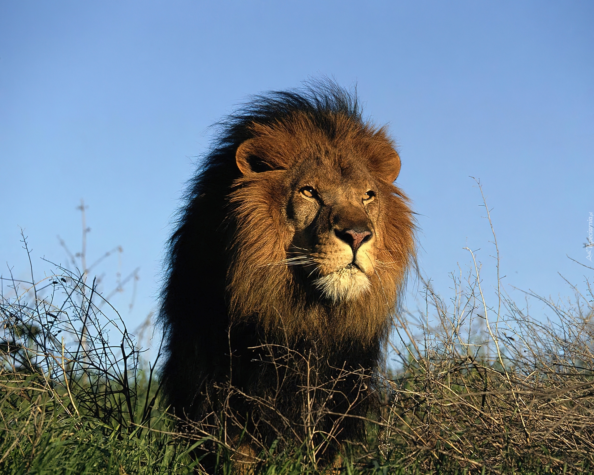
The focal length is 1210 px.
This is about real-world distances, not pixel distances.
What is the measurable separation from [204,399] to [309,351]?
0.71 meters

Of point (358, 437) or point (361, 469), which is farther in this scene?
point (358, 437)

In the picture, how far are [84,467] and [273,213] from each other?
2.37 m

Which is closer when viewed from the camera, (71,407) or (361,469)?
(361,469)

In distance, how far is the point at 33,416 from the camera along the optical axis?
6.52 metres

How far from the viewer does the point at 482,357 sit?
8.10 meters

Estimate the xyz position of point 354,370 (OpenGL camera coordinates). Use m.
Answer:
(0.37, -0.86, -7.87)

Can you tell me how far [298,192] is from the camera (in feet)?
24.9

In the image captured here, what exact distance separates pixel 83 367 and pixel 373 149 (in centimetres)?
261

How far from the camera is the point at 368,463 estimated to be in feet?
21.3

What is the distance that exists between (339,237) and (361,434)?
1.85 meters

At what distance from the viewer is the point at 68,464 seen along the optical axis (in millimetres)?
5777

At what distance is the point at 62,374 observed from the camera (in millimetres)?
8461

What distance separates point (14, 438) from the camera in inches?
246

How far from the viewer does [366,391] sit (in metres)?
7.98

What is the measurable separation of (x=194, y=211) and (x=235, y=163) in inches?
17.2

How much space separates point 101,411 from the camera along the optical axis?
9266 millimetres

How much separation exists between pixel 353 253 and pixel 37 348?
118 inches

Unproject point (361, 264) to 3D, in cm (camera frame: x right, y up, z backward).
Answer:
(37, -16, -700)

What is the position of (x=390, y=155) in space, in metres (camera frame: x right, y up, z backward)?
(0.67, 0.59, -8.67)

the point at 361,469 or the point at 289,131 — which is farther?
the point at 289,131
